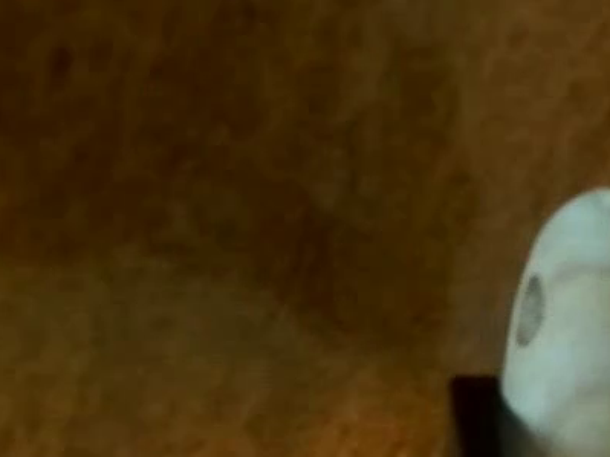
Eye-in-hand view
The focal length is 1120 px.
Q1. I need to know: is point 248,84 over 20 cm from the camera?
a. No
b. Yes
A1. a

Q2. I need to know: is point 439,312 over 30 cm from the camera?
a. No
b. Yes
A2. a

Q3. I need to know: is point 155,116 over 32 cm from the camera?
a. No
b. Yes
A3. a

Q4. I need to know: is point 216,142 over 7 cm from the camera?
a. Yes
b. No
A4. a

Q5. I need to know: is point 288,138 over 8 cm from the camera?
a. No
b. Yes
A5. b

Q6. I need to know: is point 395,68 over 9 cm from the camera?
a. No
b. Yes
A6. b

